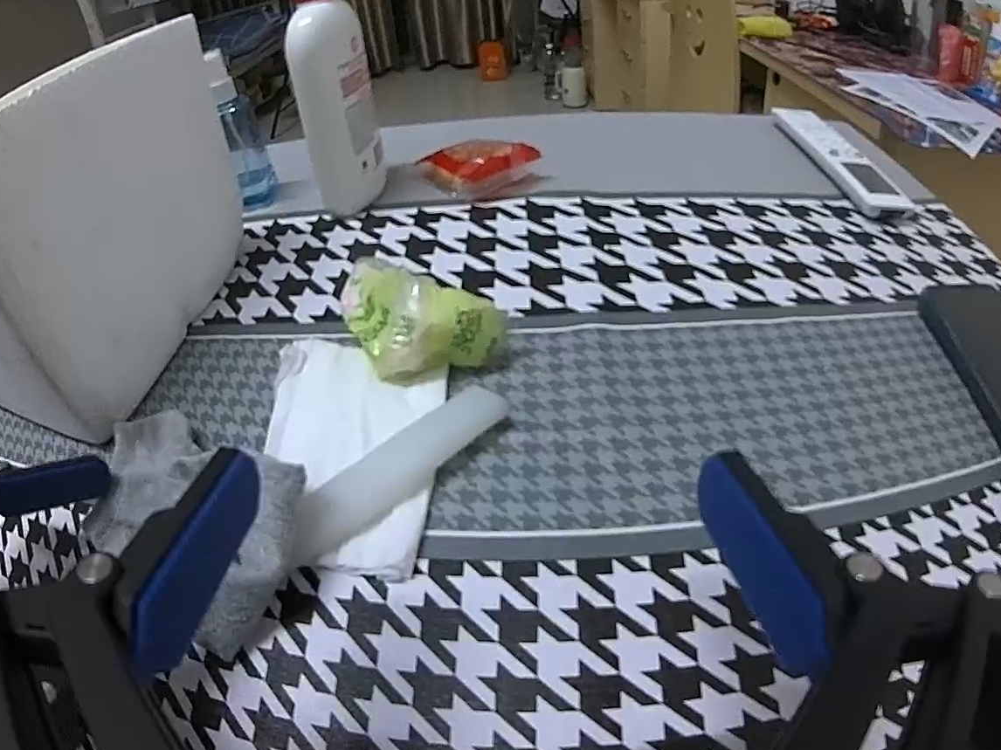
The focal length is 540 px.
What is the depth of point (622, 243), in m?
0.300
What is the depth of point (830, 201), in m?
0.321
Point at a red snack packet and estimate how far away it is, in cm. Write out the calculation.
Position in the image: (468, 169)
Opposite edges: (436, 185), (524, 144)
Apparent span = √((524 - 436)² + (185 - 144)²) = 97 px
Physical span ≈ 6.7 cm
Depth = focal length · physical span / apparent span = 540 · 6.7 / 97 = 37.3 cm
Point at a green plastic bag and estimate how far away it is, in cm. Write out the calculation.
Position in the image: (410, 323)
Opposite edges: (403, 379), (434, 281)
Apparent span = √((434 - 403)² + (379 - 281)²) = 103 px
Physical span ≈ 4.3 cm
Depth = focal length · physical span / apparent span = 540 · 4.3 / 103 = 22.5 cm
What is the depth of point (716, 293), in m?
0.256
